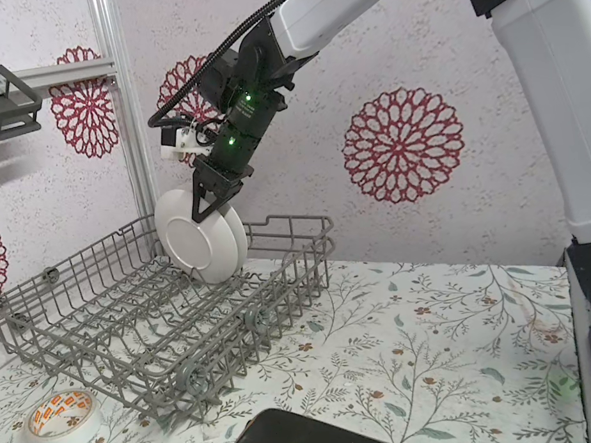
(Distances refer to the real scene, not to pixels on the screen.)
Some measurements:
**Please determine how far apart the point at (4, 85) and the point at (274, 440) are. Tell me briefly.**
About 25.8 inches apart.

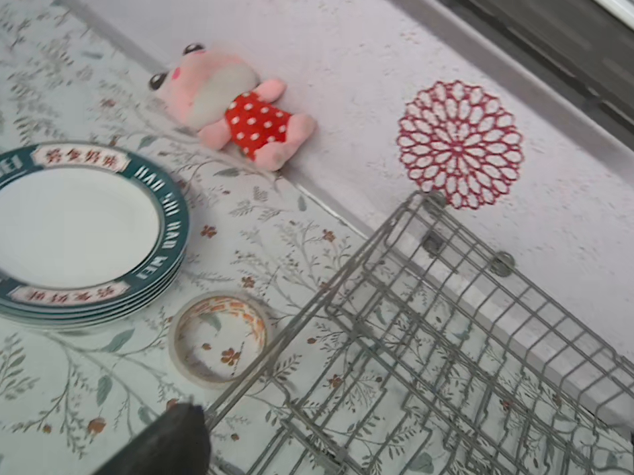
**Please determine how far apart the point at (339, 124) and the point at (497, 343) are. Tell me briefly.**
About 14.0 inches apart.

